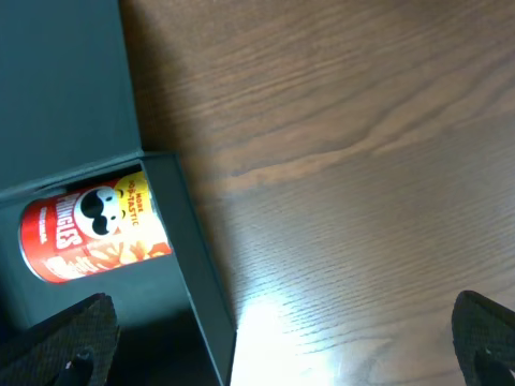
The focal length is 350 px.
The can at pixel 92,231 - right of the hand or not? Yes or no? no
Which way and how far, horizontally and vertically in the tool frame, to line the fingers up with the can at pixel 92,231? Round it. Shift 13 cm to the left and 5 cm down.
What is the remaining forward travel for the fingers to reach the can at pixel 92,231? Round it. Around 13 cm to go.
